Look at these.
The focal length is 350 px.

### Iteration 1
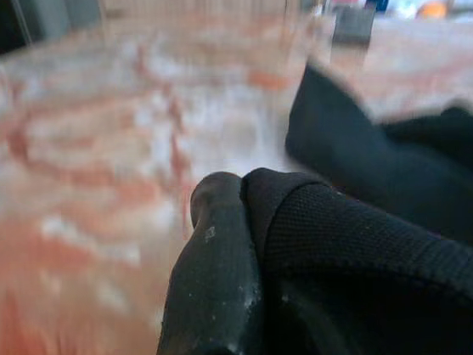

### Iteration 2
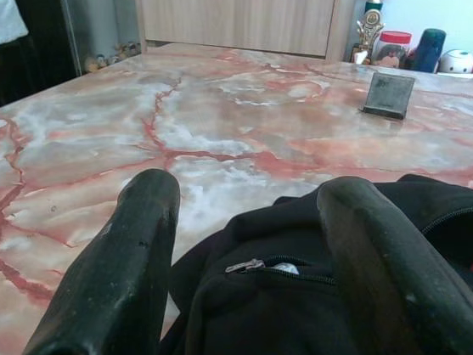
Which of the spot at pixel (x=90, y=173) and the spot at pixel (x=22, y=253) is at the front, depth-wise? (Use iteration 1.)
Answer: spot at pixel (x=22, y=253)
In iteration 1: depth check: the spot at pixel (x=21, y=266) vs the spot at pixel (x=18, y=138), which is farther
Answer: spot at pixel (x=18, y=138)
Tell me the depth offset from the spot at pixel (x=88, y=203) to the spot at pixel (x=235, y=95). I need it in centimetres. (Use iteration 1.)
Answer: 14.1
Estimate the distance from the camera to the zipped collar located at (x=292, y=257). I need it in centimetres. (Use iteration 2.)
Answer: 18.6
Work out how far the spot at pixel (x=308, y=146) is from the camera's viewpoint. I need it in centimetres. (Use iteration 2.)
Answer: 42.0
